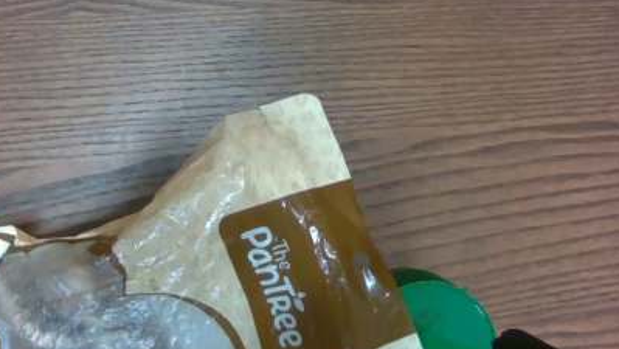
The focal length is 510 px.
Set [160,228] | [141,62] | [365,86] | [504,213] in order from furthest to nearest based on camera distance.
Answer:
[504,213], [365,86], [141,62], [160,228]

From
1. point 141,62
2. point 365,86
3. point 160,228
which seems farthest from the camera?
point 365,86

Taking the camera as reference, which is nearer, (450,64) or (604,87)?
(450,64)

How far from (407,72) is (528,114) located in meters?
0.08

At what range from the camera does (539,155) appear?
32.0 cm

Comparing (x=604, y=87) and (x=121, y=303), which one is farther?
(x=604, y=87)

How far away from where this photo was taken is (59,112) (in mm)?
254

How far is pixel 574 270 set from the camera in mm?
328

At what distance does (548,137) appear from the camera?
32.1 centimetres

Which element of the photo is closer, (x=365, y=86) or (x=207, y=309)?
(x=207, y=309)

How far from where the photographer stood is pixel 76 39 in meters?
0.26

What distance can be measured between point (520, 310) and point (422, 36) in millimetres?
175

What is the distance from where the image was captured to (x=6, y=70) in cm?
24.7

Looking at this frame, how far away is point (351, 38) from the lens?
291mm

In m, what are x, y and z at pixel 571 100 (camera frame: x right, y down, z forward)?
(0.158, -0.045, 0.324)

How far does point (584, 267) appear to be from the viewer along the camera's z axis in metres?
0.33

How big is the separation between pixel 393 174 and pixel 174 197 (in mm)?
140

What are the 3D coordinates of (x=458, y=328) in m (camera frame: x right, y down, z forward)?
(0.061, 0.064, 0.220)

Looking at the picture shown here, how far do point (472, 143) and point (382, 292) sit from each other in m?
0.14

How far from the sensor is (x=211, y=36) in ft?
0.89

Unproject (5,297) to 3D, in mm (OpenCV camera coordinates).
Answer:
(-141, 57, 219)

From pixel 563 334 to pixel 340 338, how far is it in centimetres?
19.0
